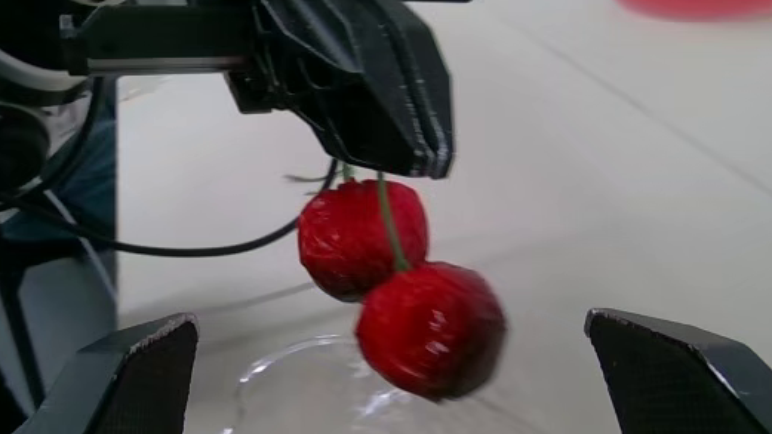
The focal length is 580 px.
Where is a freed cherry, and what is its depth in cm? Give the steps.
Location: (433, 326)
Endpoints: (364, 307), (500, 350)
Size in the image = sqrt((500 - 364)**2 + (350 - 307)**2) = 143 px
Real size ~ 2.6 cm
Distance from the camera = focal length * real size / size in the image = 580 * 2.6 / 143 = 10.5 cm
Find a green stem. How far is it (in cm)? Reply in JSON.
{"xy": [383, 202], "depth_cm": 12.5}
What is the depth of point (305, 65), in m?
0.115
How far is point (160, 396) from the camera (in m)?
0.082
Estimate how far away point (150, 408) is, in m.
0.077
